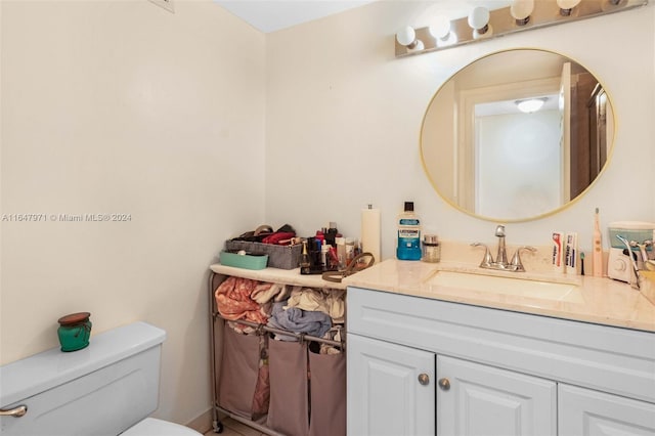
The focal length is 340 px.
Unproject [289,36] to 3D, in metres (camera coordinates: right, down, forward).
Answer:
(-0.23, -1.11, 2.06)

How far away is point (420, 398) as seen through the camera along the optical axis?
3.78ft

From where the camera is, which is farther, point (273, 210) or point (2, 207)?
point (273, 210)

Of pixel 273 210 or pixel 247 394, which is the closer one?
pixel 247 394

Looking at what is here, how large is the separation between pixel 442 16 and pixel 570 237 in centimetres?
115

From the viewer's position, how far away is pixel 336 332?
1.46 metres

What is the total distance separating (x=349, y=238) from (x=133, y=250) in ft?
3.32

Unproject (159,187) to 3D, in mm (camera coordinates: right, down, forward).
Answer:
(-770, -138, 1544)

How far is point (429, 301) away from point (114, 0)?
1678 millimetres

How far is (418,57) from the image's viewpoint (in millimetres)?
1674

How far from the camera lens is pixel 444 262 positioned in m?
1.60

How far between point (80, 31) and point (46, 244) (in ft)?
2.60

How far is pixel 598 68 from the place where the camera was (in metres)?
1.34

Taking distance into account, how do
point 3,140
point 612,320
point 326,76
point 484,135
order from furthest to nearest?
point 326,76 → point 484,135 → point 3,140 → point 612,320

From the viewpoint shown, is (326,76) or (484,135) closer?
(484,135)

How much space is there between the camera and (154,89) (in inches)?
59.4

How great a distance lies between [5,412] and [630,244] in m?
2.03

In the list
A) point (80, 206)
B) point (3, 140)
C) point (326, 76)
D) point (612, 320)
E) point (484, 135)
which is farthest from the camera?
point (326, 76)

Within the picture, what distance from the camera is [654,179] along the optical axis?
1.26m

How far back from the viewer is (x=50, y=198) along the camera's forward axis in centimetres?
119

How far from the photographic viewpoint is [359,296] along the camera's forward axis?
126cm

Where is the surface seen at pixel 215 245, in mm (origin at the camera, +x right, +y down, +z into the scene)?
(-607, 147, 1829)

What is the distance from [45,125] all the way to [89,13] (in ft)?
1.55
